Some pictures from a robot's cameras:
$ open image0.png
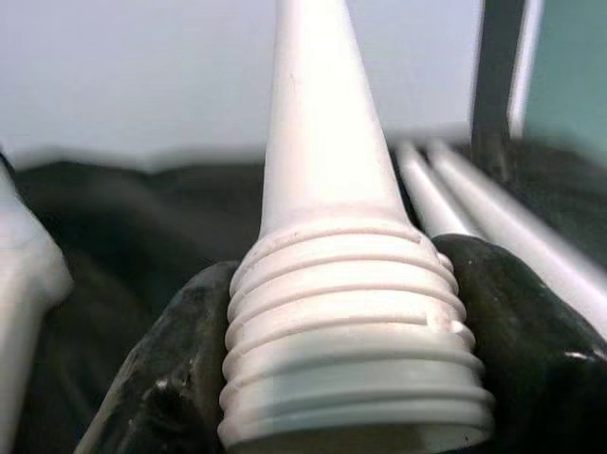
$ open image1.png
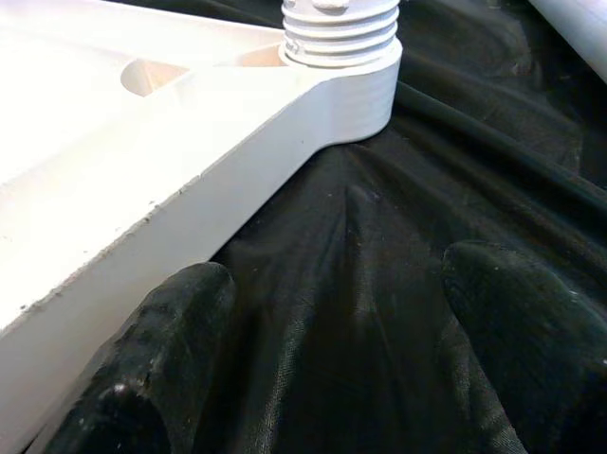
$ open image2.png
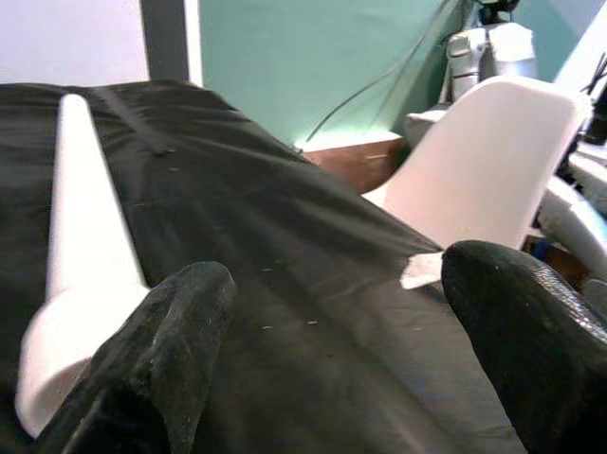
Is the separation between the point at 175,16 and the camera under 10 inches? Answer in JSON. {"estimate": false}
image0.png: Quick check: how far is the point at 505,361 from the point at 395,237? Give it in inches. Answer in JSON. {"estimate_in": 1}
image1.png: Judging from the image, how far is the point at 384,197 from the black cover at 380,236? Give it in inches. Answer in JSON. {"estimate_in": 1}
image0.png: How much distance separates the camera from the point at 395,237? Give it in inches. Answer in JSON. {"estimate_in": 3}
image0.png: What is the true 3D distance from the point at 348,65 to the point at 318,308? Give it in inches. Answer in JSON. {"estimate_in": 3}
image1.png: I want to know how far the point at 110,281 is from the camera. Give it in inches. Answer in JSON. {"estimate_in": 4}
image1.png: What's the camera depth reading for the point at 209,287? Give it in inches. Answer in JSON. {"estimate_in": 3}
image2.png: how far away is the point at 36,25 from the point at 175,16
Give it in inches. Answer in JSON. {"estimate_in": 7}
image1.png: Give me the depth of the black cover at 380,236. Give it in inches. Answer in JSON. {"estimate_in": 6}
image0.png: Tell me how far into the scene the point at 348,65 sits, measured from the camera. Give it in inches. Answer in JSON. {"estimate_in": 4}
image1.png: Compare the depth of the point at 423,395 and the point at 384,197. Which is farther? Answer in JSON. {"estimate": "point at 384,197"}
